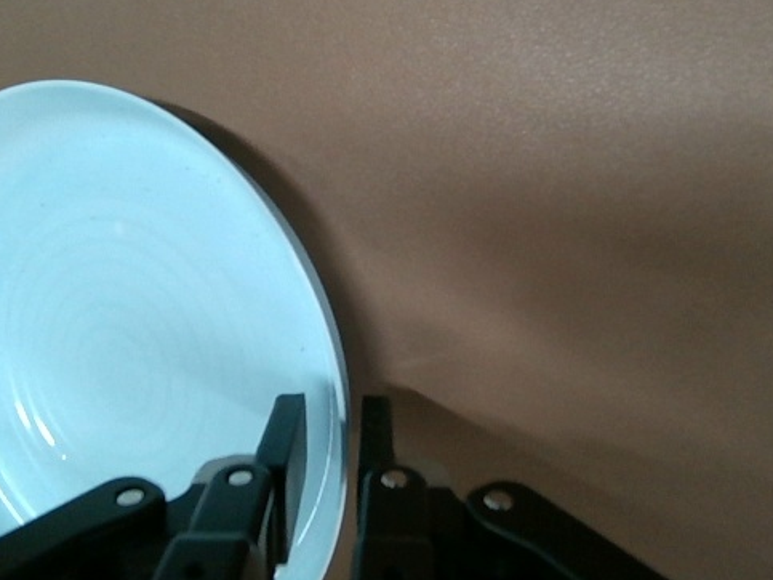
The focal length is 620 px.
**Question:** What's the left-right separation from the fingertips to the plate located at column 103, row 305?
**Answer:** left 7.5 centimeters

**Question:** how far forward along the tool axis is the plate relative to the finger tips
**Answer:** about 3.5 centimeters

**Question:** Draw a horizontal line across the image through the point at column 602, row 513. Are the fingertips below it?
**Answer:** no

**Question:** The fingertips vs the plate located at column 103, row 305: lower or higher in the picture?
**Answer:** lower

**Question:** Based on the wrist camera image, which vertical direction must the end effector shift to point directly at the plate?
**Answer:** up

